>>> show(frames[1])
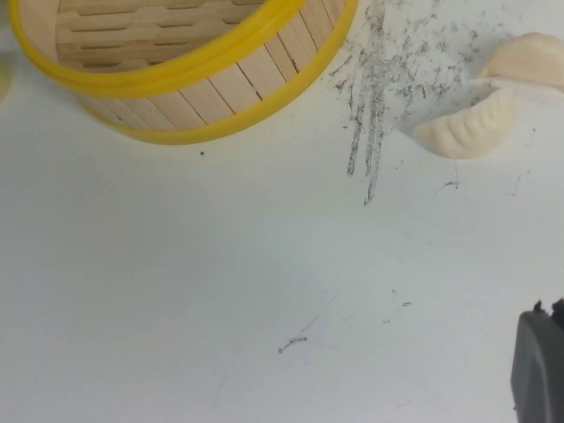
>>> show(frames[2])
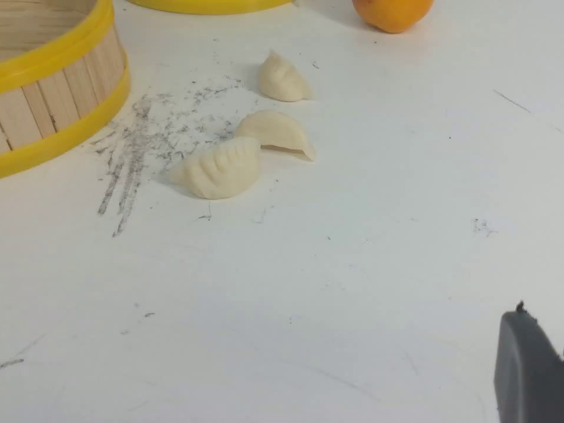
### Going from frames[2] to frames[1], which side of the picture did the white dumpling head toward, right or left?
right

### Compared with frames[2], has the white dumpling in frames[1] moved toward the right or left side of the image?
right

